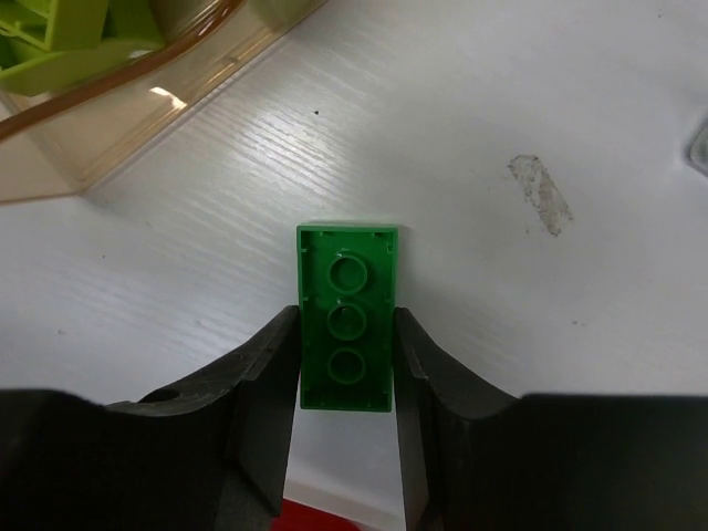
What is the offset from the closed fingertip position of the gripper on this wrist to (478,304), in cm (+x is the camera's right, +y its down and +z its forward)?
(4.7, -0.4, 0.5)

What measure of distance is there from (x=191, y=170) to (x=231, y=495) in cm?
11.0

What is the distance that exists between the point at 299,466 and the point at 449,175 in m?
0.124

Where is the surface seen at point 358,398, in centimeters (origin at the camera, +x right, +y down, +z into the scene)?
(-0.2, 4.6, 14.7)

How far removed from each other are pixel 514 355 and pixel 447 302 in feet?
0.106

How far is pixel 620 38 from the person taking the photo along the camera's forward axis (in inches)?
5.35

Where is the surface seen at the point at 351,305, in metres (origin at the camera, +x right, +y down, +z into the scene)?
(-0.004, 0.014, 0.138)

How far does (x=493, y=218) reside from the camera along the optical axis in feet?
0.487

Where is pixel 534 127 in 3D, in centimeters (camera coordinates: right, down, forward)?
(5.6, -4.4, 14.2)

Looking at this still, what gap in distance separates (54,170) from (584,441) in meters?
0.176

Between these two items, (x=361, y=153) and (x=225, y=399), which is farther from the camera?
(x=361, y=153)

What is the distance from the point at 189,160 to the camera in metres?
0.147

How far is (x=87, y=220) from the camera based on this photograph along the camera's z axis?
0.152 m

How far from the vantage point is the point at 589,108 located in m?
0.140

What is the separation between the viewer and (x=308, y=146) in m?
0.145

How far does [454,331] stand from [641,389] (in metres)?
0.074

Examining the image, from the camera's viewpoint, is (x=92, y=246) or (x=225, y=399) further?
(x=92, y=246)

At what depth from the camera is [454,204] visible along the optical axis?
0.485 ft

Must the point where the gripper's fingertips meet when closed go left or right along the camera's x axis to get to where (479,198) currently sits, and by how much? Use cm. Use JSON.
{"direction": "right", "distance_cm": 4.5}

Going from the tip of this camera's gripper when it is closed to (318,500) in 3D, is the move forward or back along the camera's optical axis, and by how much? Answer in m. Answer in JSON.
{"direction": "forward", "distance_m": 0.023}

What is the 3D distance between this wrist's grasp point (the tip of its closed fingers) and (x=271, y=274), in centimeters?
3.1

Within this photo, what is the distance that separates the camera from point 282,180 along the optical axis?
0.148 metres

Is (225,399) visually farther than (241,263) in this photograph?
No

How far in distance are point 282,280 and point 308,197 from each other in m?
0.031

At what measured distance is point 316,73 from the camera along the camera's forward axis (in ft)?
0.460
